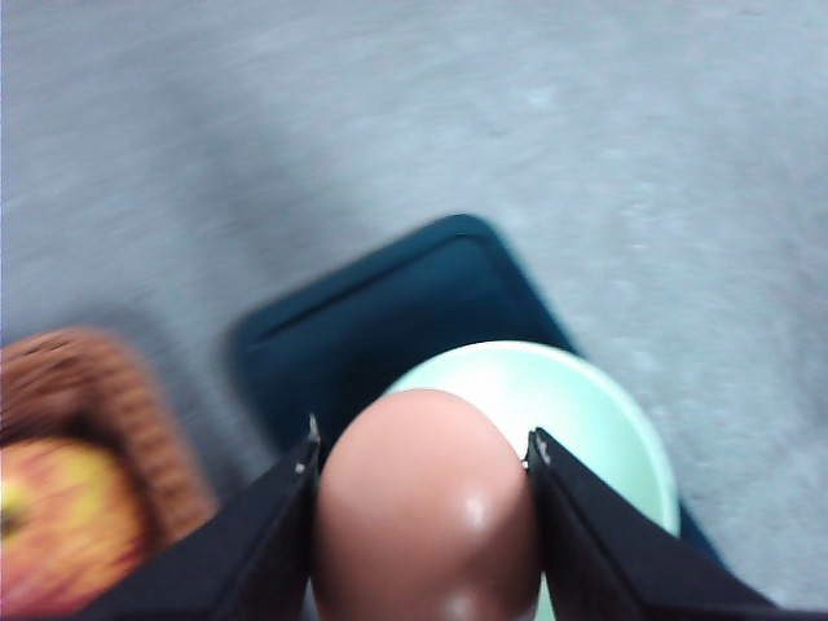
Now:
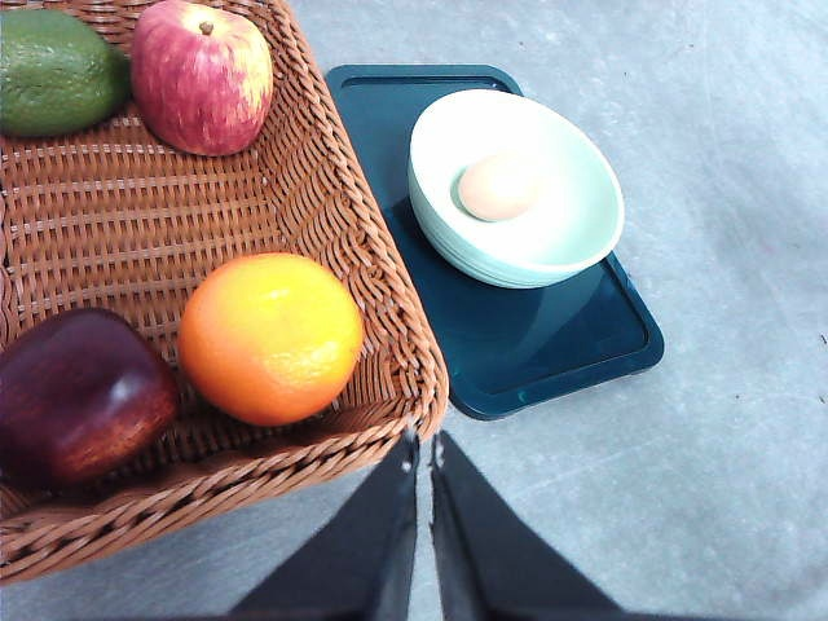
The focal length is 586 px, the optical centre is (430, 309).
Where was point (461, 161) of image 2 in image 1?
hidden
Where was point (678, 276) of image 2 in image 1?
[767, 472]
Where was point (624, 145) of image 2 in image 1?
[665, 262]
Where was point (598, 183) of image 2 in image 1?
[630, 448]
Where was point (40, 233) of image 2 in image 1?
out of view
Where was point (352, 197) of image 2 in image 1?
out of view
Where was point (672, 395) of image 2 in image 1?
out of view
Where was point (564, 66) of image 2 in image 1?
[562, 149]
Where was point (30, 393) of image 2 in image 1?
out of view
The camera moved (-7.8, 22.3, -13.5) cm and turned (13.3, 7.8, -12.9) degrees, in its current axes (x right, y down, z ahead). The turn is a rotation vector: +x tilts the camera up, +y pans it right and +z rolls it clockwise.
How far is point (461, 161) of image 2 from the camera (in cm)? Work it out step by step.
Match in image 1: hidden, so can't triangulate
Depth by eye ≈ 40.4 cm
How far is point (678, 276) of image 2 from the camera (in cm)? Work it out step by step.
Match in image 1: (767, 472)
Lens distortion: small
With the camera's turn undone = (767, 472) rotated by (-13.3, -7.8, 12.9) degrees = (637, 683)
Parallax in y = 683 - 276 = 407 px
Pixels from centre = 683 - 309 = 374 px
Depth = (focal length * move down - pixels from centre * move ahead) / parallax = (586 * 22.3 - 374 * (-13.5)) / 407 = (13067.8 - (-5049)) / 407 = 18116.8 / 407 = 44.5 cm
